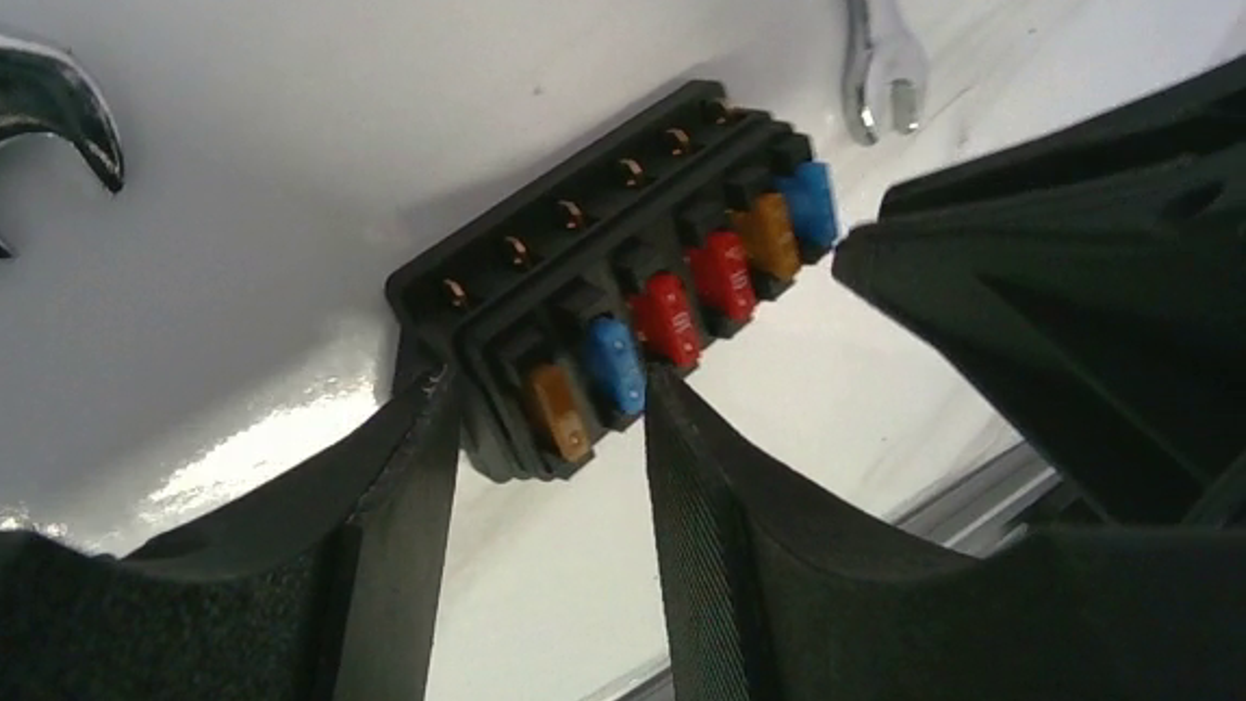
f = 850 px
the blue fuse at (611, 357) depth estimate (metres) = 0.157
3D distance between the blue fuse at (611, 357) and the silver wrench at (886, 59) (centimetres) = 14.3
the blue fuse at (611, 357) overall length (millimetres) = 20
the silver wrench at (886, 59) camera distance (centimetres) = 24.3
